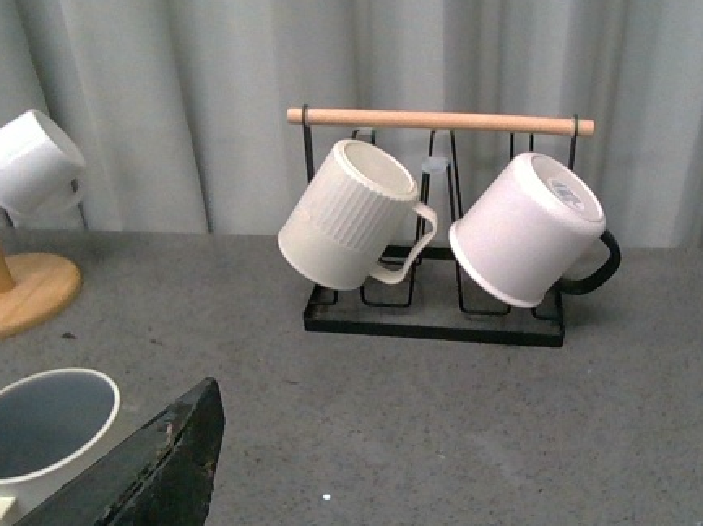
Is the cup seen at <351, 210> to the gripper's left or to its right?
left

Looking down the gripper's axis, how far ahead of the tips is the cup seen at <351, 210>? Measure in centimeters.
approximately 35.8cm

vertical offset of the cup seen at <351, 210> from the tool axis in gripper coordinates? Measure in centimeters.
down by 14.7cm

